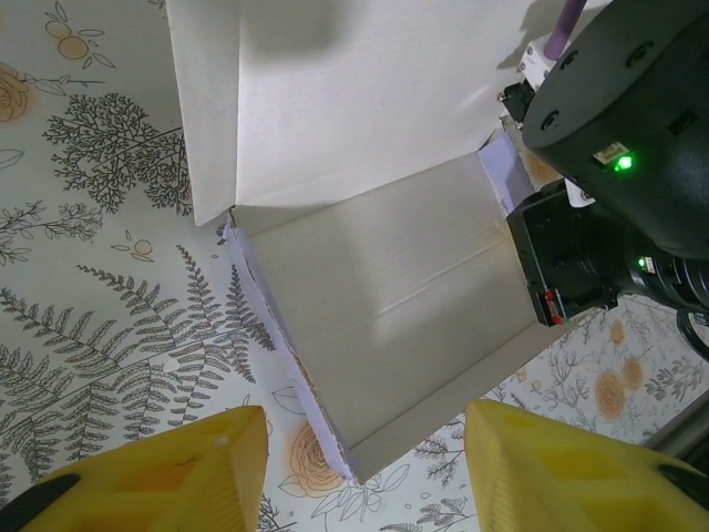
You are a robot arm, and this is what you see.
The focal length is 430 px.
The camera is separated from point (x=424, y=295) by 0.282 metres.
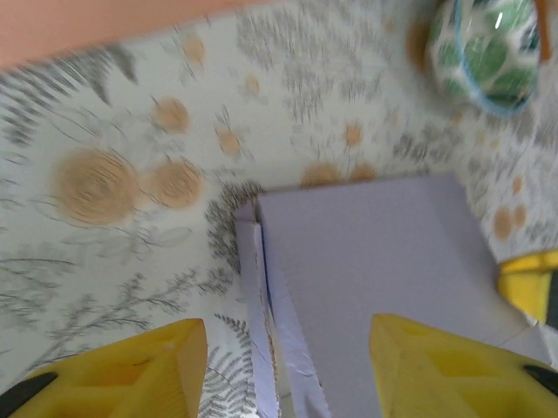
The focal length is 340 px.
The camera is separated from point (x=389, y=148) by 0.288 metres.
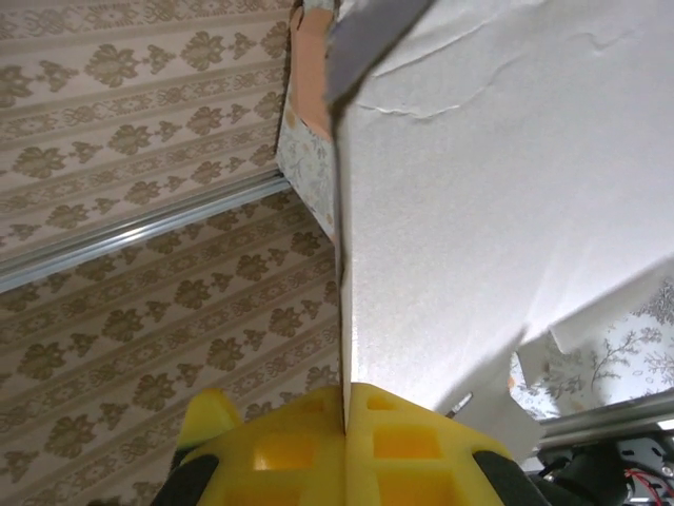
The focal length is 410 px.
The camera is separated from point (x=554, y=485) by 0.467 metres.
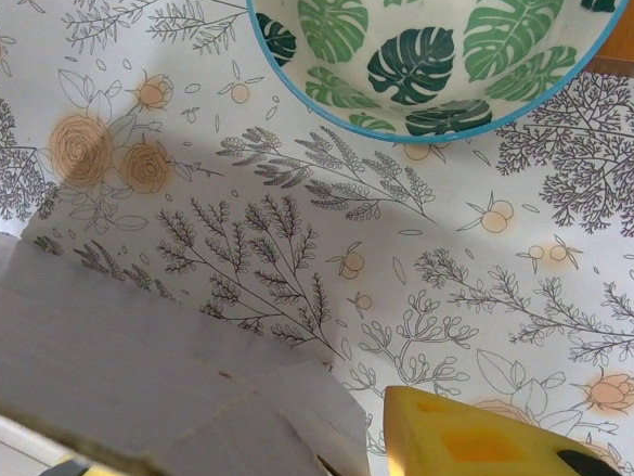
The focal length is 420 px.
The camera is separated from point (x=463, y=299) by 0.196 metres.
